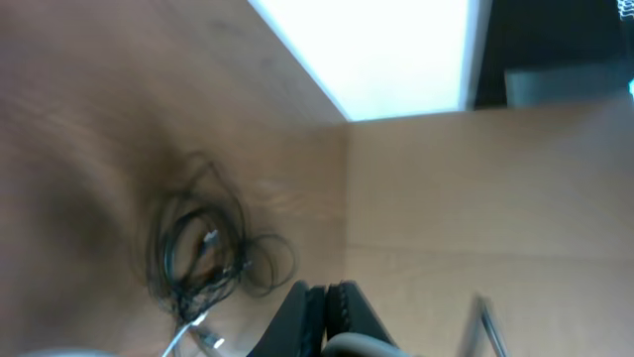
From the lens, the point at (329, 215) is about 36 in away.
From the lens, the point at (231, 321) is about 19 in away.
From the lens, the point at (422, 169) is about 39 in away.
From the lens, the point at (65, 266) is about 11 in away.
From the lens, the point at (150, 210) is about 14 in away.
From the lens, the point at (257, 133) is about 22 in away.
